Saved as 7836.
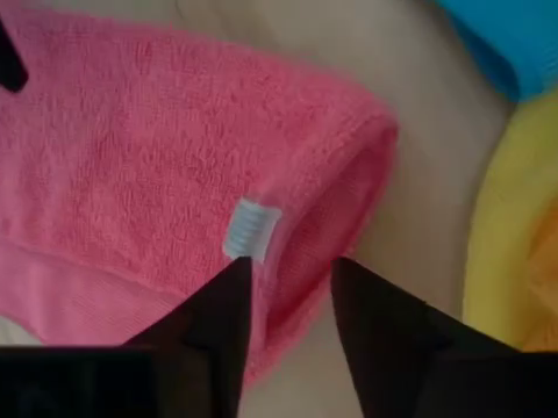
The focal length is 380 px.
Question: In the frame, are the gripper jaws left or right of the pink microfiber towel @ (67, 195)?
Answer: right

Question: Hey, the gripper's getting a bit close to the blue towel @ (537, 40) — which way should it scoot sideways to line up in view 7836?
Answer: right

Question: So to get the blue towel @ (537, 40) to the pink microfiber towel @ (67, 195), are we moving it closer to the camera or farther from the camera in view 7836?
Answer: farther

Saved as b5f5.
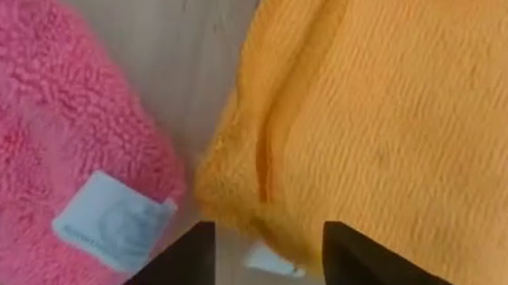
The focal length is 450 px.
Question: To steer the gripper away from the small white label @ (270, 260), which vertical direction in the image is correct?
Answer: up

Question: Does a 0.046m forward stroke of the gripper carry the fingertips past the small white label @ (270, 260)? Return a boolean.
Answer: True

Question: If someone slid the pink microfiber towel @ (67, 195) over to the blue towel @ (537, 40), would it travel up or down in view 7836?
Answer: up

